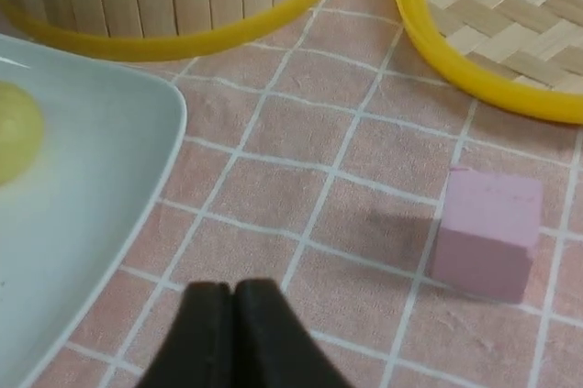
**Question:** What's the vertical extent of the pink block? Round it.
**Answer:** Approximately 4 cm.

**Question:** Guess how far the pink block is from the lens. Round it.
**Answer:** Approximately 30 cm.

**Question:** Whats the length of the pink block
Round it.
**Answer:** Approximately 5 cm.

